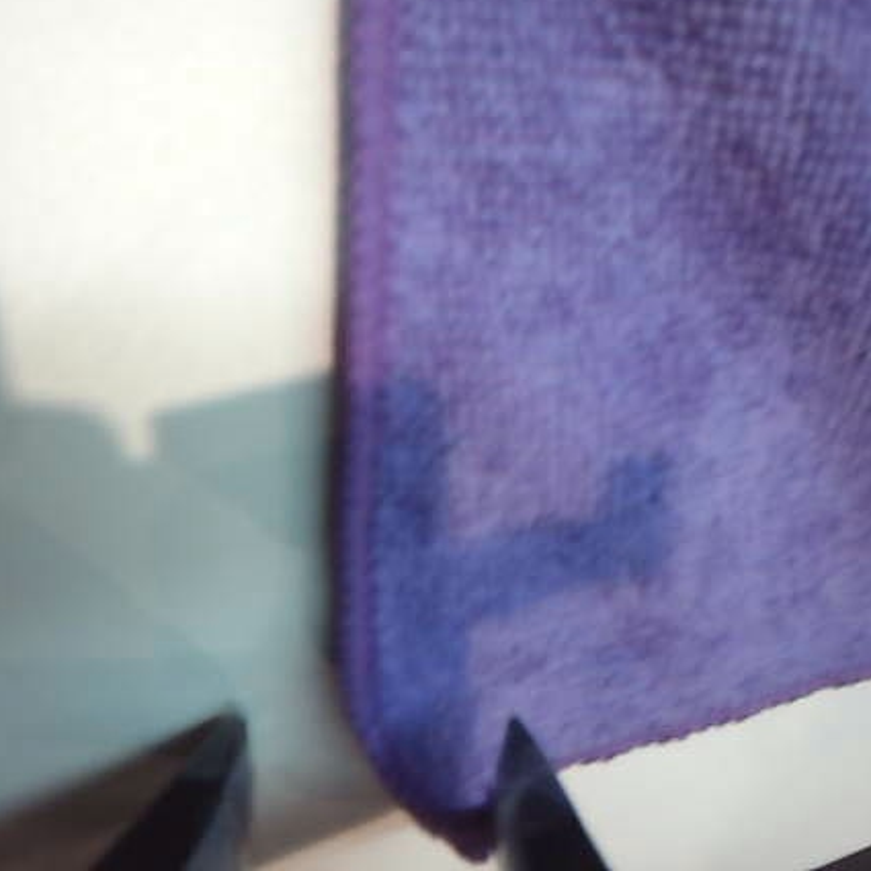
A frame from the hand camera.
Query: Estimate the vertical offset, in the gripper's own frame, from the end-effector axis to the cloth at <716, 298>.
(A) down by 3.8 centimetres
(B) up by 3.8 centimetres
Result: B
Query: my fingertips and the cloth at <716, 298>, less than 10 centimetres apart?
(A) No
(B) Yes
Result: B
